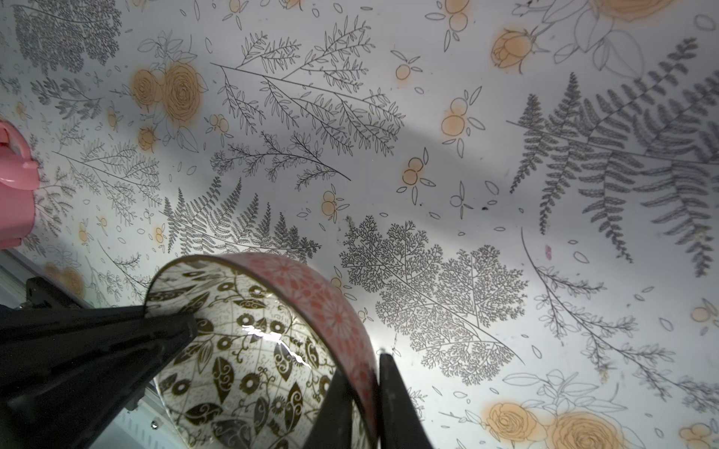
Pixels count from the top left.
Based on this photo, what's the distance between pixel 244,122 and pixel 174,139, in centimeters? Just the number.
7.6
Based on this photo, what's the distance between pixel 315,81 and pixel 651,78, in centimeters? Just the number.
18.2
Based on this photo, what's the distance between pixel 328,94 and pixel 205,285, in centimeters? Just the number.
13.2
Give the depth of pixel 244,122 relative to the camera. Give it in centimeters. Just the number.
19.4
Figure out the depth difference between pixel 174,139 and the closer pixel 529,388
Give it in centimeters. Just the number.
5.7
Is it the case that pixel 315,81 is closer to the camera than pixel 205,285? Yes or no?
no
